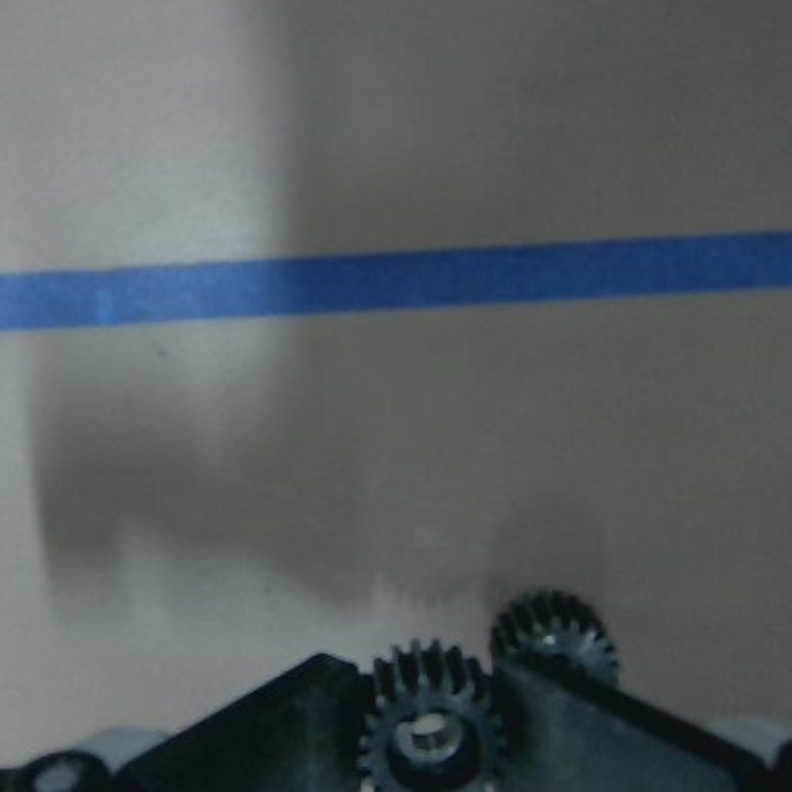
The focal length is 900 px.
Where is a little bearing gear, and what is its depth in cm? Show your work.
Pixel: (432, 738)
Endpoints: (367, 715), (496, 715)
Size in the image = 496 - 367 = 129 px
Real size ≈ 1.9 cm
Distance from the camera = focal length * real size / size in the image = 900 * 1.9 / 129 = 13.3 cm
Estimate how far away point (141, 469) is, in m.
0.161
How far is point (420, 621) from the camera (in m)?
0.168
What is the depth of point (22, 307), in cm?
15.4
